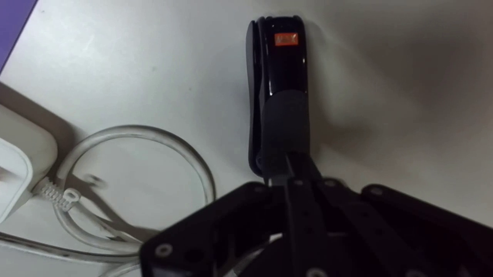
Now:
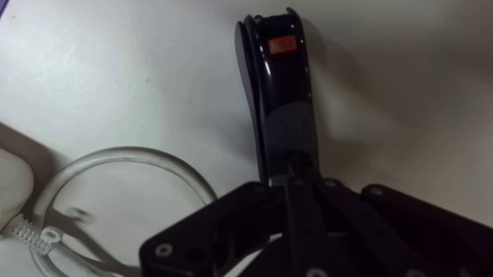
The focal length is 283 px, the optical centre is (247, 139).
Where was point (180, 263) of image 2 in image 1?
on the gripper
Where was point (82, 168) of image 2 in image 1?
[97, 142]
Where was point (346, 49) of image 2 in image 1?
[330, 47]
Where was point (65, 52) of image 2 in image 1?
[85, 42]
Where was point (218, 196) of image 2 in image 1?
[212, 171]
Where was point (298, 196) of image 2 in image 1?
on the gripper
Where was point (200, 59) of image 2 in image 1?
[199, 52]
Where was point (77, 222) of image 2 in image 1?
[92, 187]
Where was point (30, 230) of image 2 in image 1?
[54, 190]
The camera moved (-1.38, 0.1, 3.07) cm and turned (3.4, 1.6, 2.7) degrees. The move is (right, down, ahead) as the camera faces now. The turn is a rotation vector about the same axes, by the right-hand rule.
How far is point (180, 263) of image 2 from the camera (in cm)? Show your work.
Match in image 1: it moves with the camera, so can't triangulate
Estimated depth ~ 8.4 cm
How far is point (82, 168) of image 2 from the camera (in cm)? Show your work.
Match in image 1: (97, 142)
Lens distortion: small
Without the rotation = (97, 142) rotated by (-3.4, -1.6, -2.7) degrees = (87, 166)
Parallax in x = 87 - 82 = 5 px, too small to triangulate
Estimated depth ~ 19.0 cm
